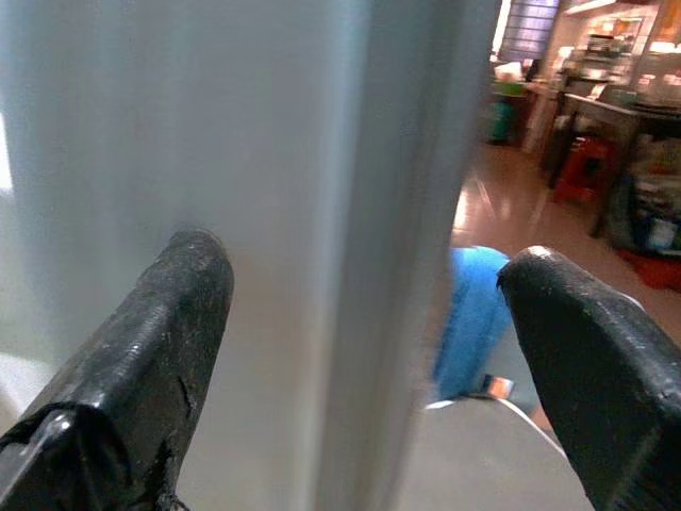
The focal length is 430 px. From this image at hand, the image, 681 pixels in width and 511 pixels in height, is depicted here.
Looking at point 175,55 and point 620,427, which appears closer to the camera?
point 620,427

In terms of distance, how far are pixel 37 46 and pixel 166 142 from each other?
0.034 m

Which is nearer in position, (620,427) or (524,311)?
(620,427)

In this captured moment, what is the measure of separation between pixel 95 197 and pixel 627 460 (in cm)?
12.0

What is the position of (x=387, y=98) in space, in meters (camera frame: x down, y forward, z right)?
(-0.032, 0.090, 0.011)

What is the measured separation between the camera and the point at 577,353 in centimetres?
7.4

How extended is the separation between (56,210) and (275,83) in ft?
0.218

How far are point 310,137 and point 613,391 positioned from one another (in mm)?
74

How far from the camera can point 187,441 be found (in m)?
0.070

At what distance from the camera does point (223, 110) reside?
0.309ft

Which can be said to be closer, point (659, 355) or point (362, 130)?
point (659, 355)

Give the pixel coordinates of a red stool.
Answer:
(580, 171)

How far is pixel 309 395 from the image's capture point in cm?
12.6

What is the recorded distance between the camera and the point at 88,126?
0.328 feet

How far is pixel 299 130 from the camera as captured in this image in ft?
0.309

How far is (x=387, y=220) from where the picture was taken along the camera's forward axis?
0.339 ft

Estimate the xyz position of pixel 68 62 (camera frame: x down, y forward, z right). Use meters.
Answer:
(-0.042, 0.095, -0.061)

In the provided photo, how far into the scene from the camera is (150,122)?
9.7 cm
